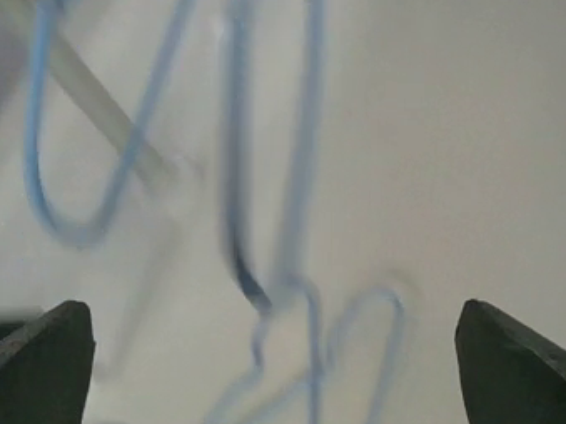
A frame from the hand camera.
Question: distance camera the point at <284, 343>
Answer in cm.
Answer: 52.1 centimetres

Question: How much distance separates the camera from the point at <433, 197>? Answer in cm.
Answer: 53.4 centimetres

Question: Work out which of the point at <45, 359> and the point at <251, 70> is closer to the camera.
Answer: the point at <45, 359>

Question: What's the range from the camera to the point at <172, 207>? Answer in cm.
Answer: 61.1 centimetres

Question: Let me know the depth of the point at <361, 187>. Answer in cm.
Answer: 56.3 centimetres

Question: I want to know how far the point at <326, 356> is from the camera. Answer in cm.
Answer: 50.3 centimetres

Question: distance from the point at <326, 356> to the point at <433, 197>? Answer in cm.
Answer: 14.1 centimetres

